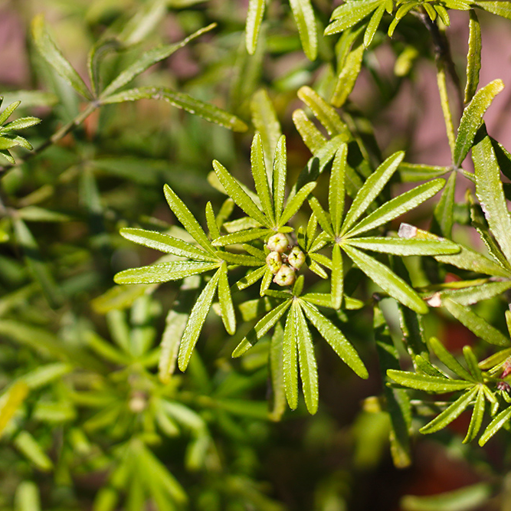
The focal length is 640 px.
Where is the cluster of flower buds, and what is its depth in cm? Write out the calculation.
Pixel: (283, 259)
Endpoints: (276, 233), (289, 285)
Apparent span = sqrt((289 - 276)^2 + (285 - 233)^2) = 54 px
Physical span ≈ 1.4 cm
Distance = focal length * physical span / apparent span = 640 * 1.4 / 54 = 16.6 cm
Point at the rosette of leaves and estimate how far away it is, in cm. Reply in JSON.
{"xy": [479, 398], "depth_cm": 16.7}
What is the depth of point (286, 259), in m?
0.17
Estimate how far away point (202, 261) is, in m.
0.17
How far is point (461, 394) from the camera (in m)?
0.17
